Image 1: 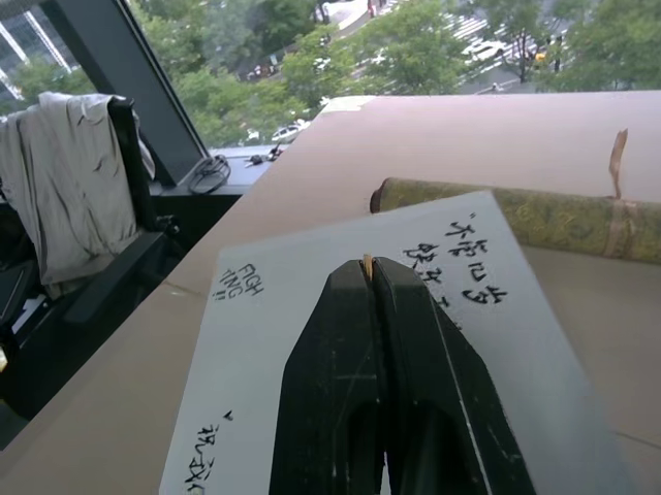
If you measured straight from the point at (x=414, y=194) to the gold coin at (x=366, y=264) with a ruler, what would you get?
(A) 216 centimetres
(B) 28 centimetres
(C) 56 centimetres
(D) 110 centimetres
(B) 28 centimetres
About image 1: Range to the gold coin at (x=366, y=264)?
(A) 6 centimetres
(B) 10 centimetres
(B) 10 centimetres
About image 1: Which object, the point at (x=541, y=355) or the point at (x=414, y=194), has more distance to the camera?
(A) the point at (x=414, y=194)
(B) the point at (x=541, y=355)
(A) the point at (x=414, y=194)
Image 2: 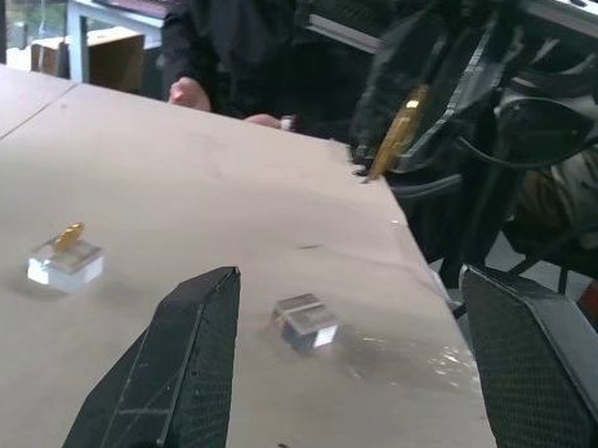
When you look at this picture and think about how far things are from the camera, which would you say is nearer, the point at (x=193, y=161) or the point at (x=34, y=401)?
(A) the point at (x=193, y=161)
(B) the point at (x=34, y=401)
(B) the point at (x=34, y=401)
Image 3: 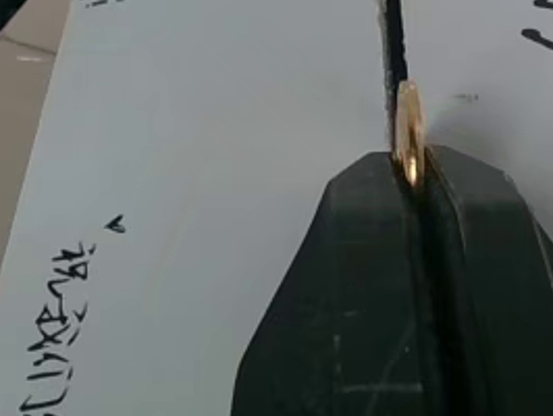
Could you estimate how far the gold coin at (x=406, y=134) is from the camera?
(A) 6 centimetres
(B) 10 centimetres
(B) 10 centimetres
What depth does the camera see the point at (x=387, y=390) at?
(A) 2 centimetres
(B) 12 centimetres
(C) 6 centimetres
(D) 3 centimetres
(C) 6 centimetres
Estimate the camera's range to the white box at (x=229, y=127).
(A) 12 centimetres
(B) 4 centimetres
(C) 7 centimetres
(A) 12 centimetres
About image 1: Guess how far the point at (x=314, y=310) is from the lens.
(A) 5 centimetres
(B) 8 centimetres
(B) 8 centimetres
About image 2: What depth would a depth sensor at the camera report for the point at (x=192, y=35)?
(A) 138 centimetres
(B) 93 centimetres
(B) 93 centimetres
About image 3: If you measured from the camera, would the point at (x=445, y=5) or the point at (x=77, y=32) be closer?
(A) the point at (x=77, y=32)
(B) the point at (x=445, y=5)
(B) the point at (x=445, y=5)
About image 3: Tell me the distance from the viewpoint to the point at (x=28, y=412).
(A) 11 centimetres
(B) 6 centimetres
(A) 11 centimetres
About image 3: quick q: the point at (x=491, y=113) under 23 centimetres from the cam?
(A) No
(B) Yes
(B) Yes
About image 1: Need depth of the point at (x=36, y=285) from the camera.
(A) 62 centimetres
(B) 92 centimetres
(B) 92 centimetres
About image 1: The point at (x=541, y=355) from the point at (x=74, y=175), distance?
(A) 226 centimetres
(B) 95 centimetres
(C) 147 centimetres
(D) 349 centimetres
(B) 95 centimetres
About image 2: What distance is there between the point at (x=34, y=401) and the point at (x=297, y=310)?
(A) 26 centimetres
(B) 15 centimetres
(B) 15 centimetres
